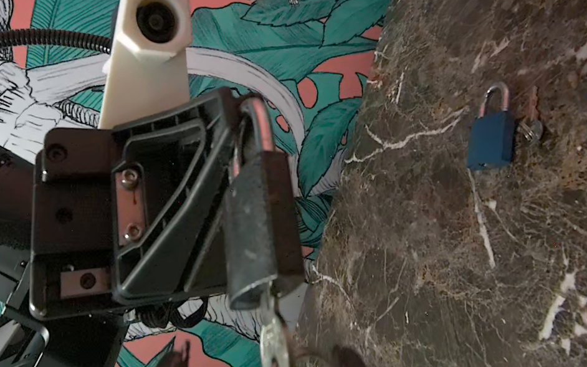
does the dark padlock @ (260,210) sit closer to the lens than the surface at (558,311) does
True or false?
true

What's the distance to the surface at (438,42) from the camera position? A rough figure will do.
18 inches

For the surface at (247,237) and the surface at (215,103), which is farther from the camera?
the surface at (215,103)

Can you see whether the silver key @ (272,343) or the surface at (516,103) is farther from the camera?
the surface at (516,103)

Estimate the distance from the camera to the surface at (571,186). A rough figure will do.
10 inches

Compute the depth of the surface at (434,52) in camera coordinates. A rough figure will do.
18 inches

